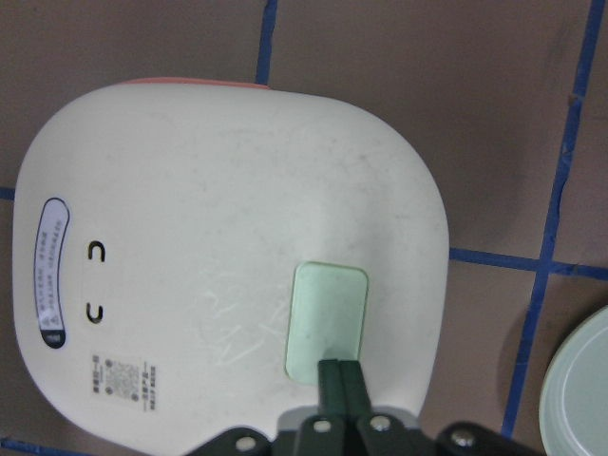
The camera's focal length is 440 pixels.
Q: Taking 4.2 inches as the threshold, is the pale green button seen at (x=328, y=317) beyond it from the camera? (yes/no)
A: Yes.
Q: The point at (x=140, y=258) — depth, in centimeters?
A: 18.6
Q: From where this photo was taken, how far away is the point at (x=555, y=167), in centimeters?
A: 34.6
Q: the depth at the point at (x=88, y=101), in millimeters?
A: 195
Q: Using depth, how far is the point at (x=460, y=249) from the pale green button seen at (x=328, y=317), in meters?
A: 0.218
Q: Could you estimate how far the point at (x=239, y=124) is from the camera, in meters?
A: 0.181
